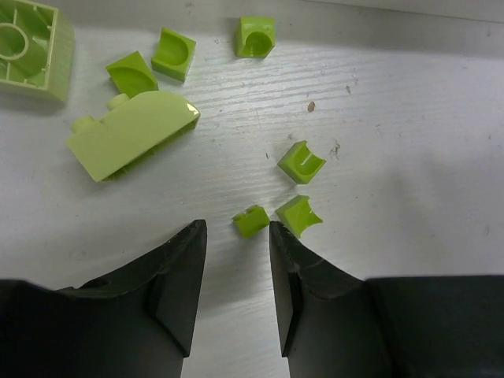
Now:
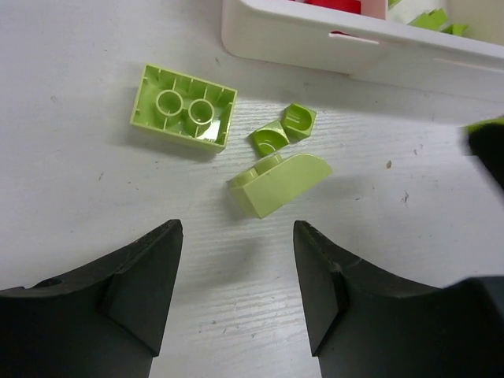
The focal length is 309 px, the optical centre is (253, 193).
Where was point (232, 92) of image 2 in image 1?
[50, 11]
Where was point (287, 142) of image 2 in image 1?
[156, 83]
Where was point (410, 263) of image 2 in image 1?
[344, 229]
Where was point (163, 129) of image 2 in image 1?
out of view
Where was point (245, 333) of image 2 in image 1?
hidden
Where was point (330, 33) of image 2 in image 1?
out of view
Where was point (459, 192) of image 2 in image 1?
[410, 139]
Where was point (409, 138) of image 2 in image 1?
[338, 71]
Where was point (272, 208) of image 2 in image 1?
[113, 167]
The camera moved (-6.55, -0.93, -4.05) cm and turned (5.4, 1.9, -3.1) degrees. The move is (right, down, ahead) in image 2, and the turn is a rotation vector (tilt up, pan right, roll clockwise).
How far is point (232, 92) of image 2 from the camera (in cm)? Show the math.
Same point in image 1: (50, 11)
Lens distortion: small
Corrected for the turn = (50, 11) rotated by (-5.4, -1.9, 3.1) degrees = (55, 34)
Parallax in x = 55 − 232 = -177 px
Pixels from centre = 55 − 253 = -198 px
Depth = (focal length × move right − pixels from centre × move ahead) ÷ parallax = (309 × (-6.55) − (-198) × (-4.05)) ÷ (-177) = (-2023.95 − 801.9) ÷ (-177) = -2825.85 ÷ (-177) = 16.0 cm
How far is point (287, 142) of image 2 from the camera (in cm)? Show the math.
Same point in image 1: (156, 83)
Lens distortion: small
Corrected for the turn = (156, 83) rotated by (-5.4, -1.9, 3.1) degrees = (153, 109)
Parallax in x = 153 − 287 = -134 px
Pixels from centre = 153 − 253 = -100 px
Depth = (focal length × move right − pixels from centre × move ahead) ÷ parallax = (309 × (-6.55) − (-100) × (-4.05)) ÷ (-134) = (-2023.95 − 405) ÷ (-134) = -2428.95 ÷ (-134) = 18.1 cm
